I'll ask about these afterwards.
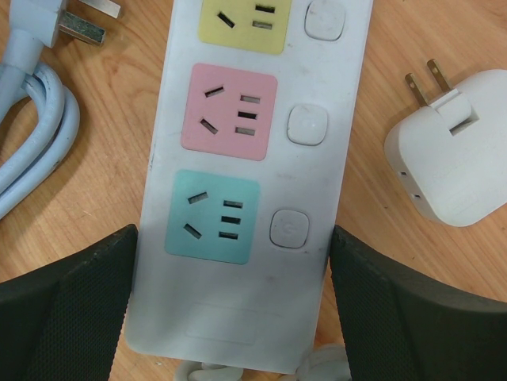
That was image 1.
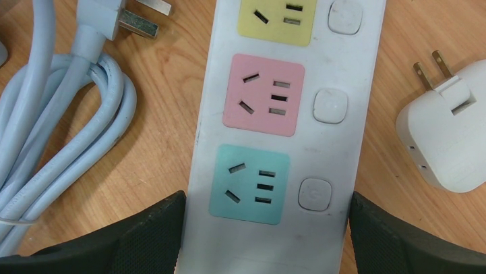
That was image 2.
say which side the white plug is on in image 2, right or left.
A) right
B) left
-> A)
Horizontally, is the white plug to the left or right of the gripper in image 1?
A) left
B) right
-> B)
